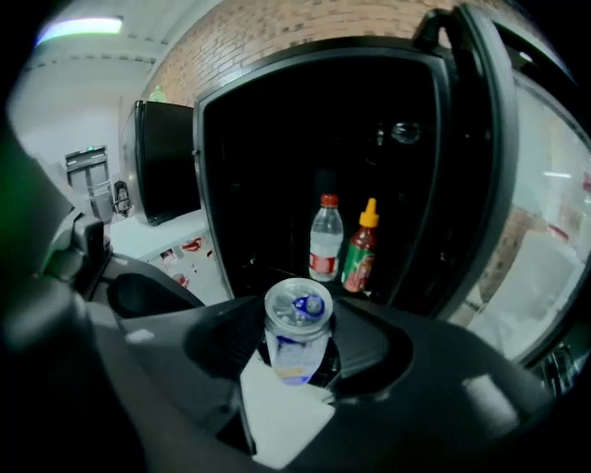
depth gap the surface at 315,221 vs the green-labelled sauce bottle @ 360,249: 41 mm
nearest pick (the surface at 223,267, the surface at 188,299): the surface at 188,299
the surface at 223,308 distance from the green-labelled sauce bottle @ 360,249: 219 mm
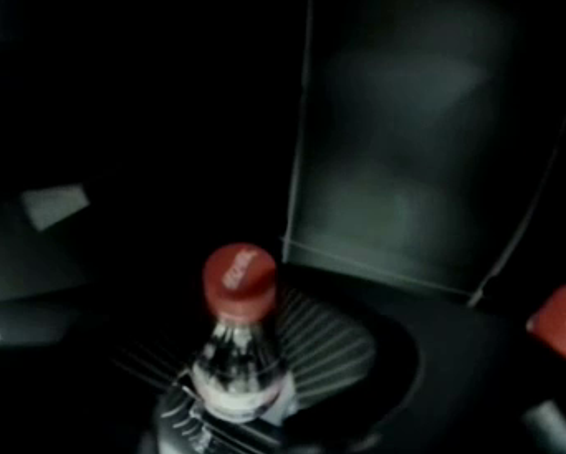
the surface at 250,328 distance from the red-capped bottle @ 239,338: 6 mm
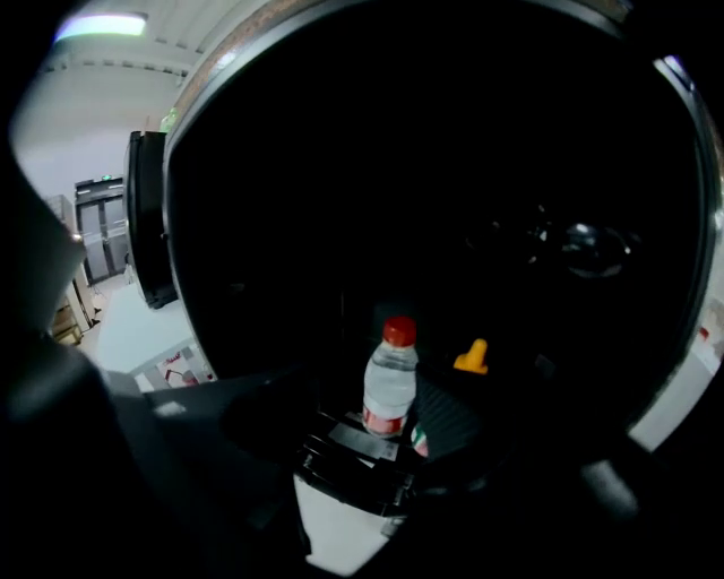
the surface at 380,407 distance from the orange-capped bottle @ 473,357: 109 mm
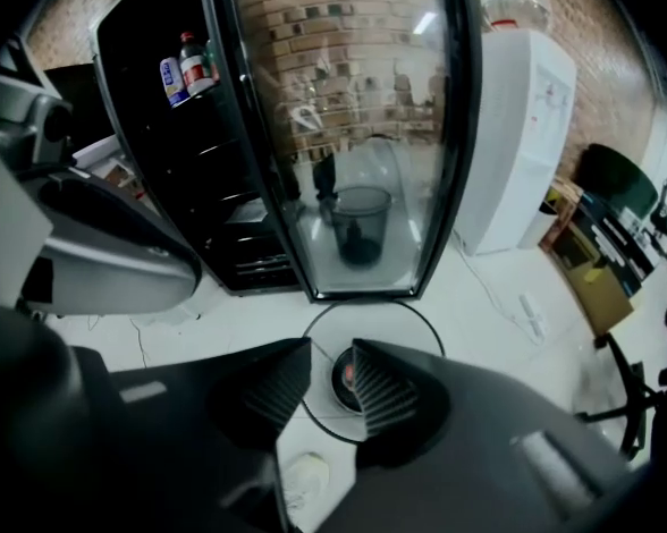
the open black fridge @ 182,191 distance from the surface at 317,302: 555 mm
